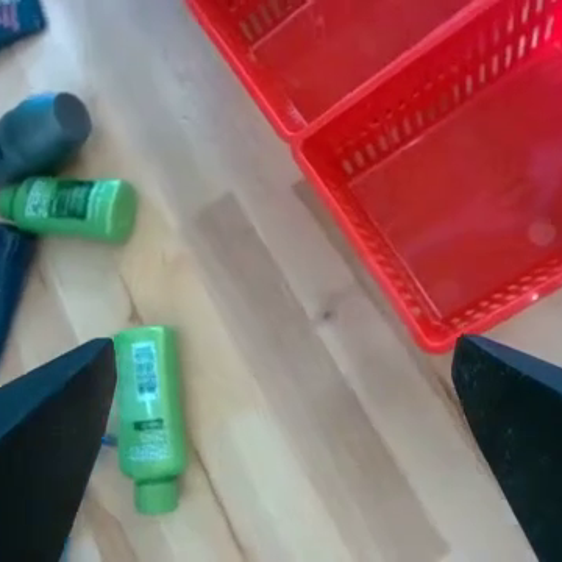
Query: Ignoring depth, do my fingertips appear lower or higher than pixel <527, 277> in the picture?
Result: The fingertips are lower in the picture.
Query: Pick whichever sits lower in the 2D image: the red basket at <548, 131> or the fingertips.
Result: The fingertips are lower in the 2D image.
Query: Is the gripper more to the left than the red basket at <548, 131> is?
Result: yes
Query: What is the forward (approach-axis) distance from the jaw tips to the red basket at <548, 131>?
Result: 15.9 centimeters or so.
